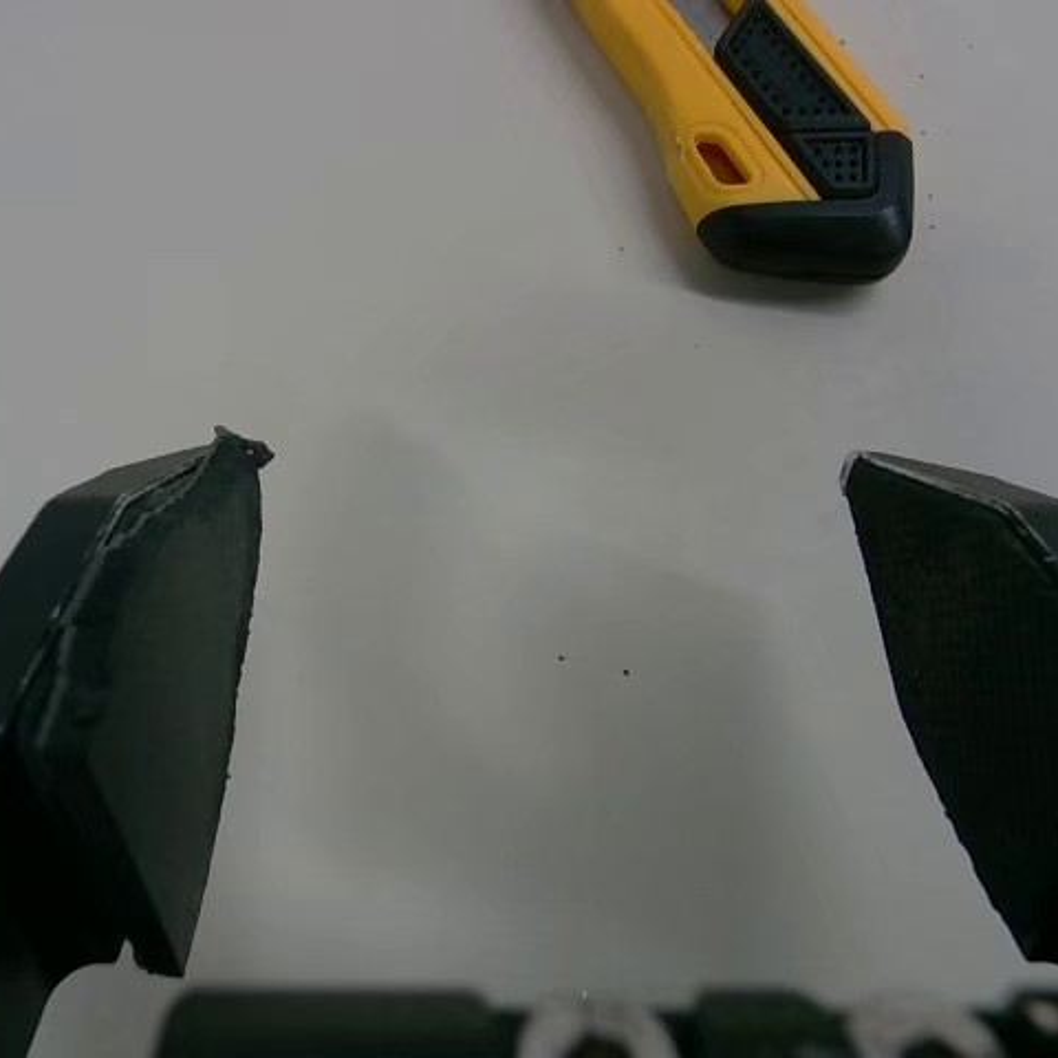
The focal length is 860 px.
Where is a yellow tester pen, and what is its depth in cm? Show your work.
Position in the image: (787, 153)
Edge pixels: (668, 171), (857, 70)
Apparent size = sqrt((857 - 668)^2 + (171 - 70)^2) = 214 px
Physical size: about 3.4 cm
Distance = focal length * physical size / apparent size = 860 * 3.4 / 214 = 13.7 cm
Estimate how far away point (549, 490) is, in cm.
12.5
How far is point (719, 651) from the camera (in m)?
0.111
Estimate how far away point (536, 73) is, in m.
0.151
